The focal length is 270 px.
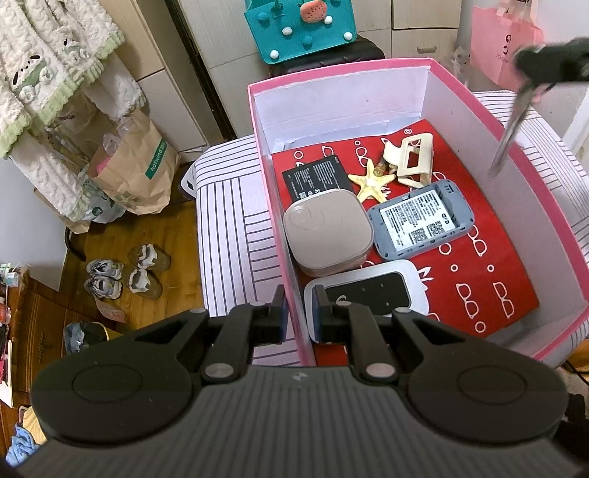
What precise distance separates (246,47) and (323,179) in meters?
0.77

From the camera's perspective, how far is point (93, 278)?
0.98 metres

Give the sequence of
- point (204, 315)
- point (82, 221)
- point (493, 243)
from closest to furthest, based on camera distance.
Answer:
point (204, 315)
point (493, 243)
point (82, 221)

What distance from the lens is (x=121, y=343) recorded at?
2.38 inches

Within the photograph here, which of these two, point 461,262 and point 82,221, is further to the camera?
point 82,221

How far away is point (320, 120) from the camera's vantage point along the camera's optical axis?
291 mm

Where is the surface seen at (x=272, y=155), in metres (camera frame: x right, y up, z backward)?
(-0.028, 0.082, -0.301)

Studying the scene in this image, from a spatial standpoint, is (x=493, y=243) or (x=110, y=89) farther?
(x=110, y=89)

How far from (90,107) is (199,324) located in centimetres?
121.2

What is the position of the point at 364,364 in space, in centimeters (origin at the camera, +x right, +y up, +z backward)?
(1.6, -3.4, -6.1)

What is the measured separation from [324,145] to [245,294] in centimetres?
18.3

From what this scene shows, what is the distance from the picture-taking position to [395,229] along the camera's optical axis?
9.48 inches

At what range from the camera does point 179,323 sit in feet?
0.27

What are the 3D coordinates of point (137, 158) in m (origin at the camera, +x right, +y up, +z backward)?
(-0.571, 0.248, -0.838)

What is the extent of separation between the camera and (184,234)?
1.12 m

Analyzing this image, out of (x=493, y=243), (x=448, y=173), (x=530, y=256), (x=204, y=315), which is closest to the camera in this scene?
(x=204, y=315)

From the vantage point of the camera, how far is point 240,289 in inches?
9.94

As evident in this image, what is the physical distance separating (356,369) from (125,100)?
3.759 feet

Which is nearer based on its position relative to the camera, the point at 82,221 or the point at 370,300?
the point at 370,300

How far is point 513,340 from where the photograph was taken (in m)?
0.17

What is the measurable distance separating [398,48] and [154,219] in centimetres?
133.0

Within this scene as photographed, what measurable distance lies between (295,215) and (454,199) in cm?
15.0

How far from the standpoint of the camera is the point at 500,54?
582 millimetres
